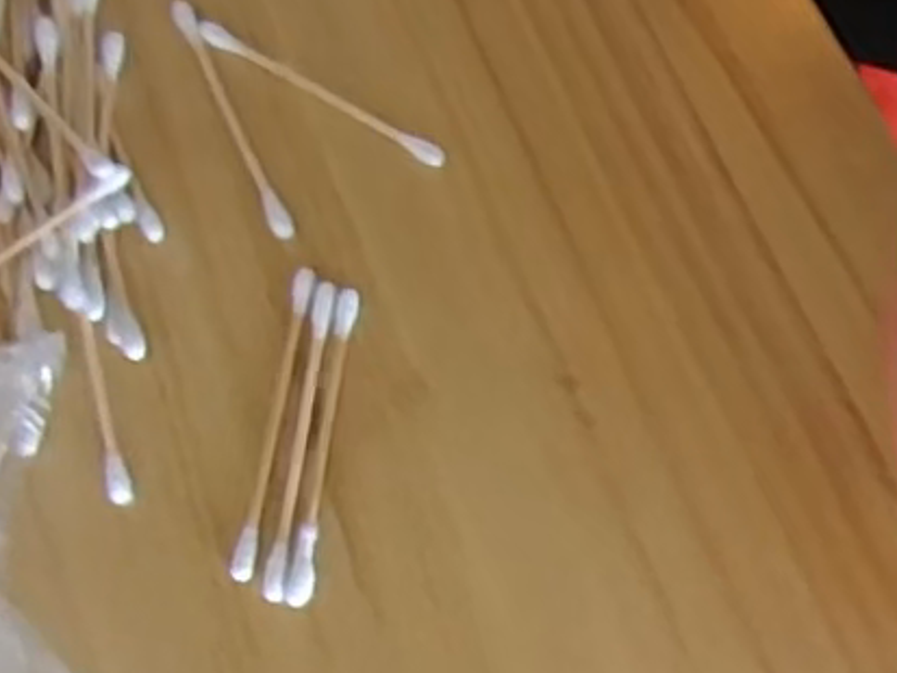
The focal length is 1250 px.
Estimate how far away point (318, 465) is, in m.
0.281
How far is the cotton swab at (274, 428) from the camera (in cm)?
28.5
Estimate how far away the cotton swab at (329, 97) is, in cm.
31.3
